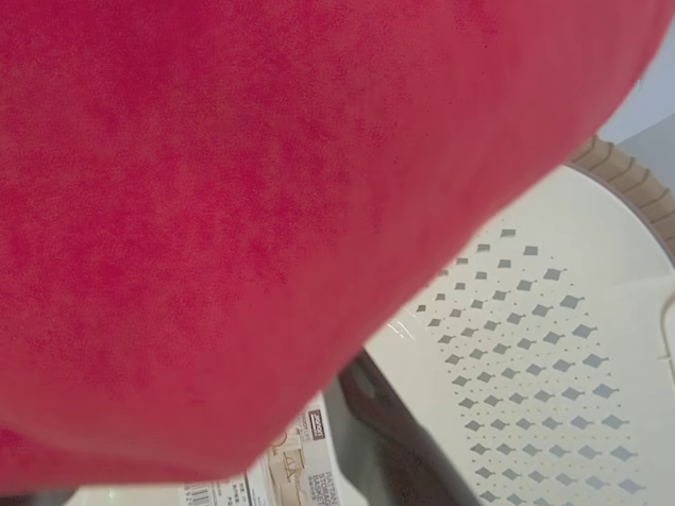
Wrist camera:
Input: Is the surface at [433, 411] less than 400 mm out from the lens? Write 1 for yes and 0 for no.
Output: 1
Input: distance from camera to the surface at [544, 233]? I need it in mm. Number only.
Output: 200
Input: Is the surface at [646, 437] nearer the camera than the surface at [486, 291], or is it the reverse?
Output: surface at [646, 437]
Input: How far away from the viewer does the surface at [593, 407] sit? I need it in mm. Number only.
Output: 214
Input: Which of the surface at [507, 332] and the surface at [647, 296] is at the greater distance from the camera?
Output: surface at [507, 332]
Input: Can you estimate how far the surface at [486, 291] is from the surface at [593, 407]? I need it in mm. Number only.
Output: 57
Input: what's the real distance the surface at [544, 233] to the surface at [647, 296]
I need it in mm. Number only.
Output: 36
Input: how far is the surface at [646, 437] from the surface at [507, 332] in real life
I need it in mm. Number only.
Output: 58
